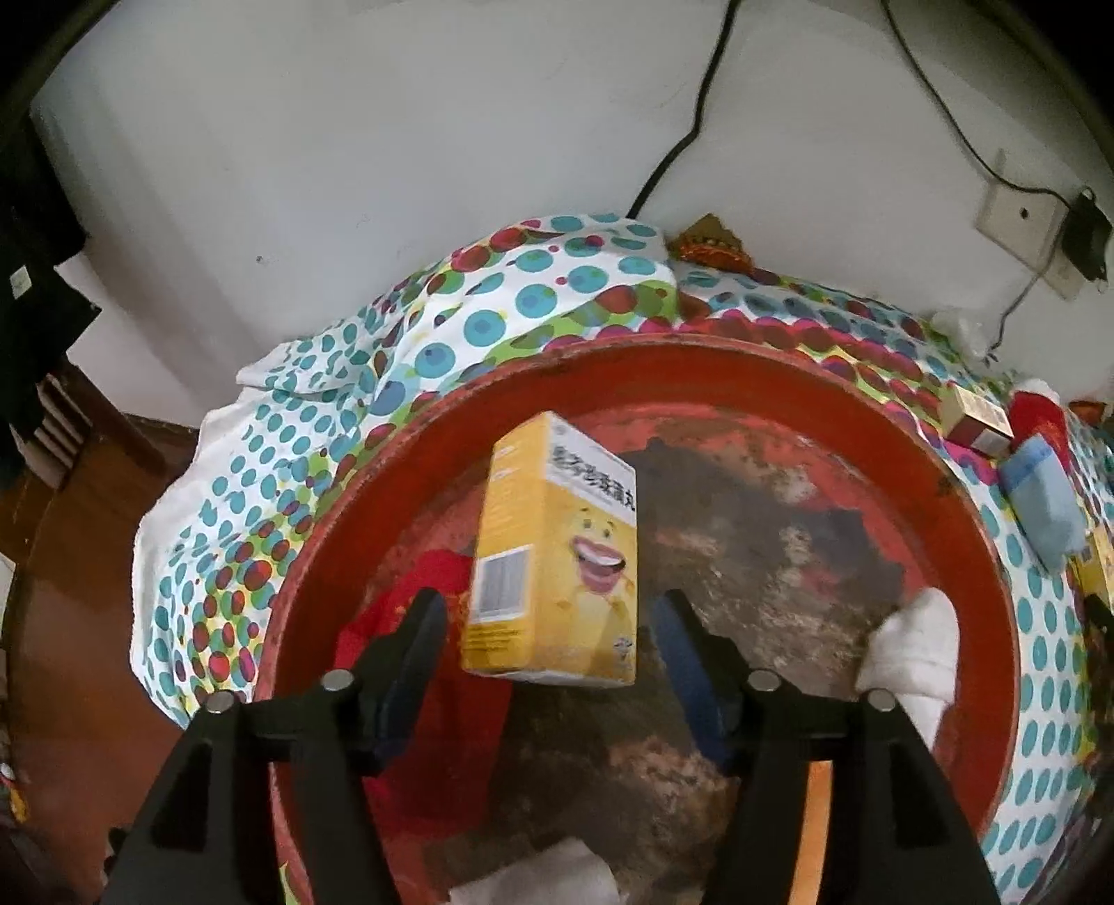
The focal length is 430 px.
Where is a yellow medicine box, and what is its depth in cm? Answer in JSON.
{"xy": [555, 585], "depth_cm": 12.3}
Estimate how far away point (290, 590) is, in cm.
13.3
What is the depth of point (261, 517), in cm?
32.6
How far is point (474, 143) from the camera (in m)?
0.254
